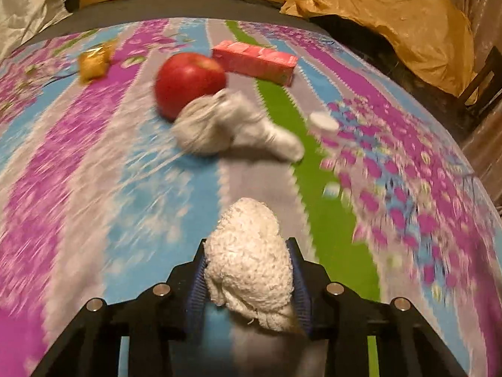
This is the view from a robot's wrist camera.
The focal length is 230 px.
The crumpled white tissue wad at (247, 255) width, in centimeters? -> That'd be about 3.7 centimeters.
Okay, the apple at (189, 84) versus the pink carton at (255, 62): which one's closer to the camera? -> Looks like the apple.
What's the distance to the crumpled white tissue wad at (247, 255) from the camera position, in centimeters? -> Around 9.3 centimeters.
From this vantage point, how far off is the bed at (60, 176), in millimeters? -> That's 147 millimeters.
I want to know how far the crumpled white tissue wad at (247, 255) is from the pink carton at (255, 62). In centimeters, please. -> I'd say 30.8 centimeters.
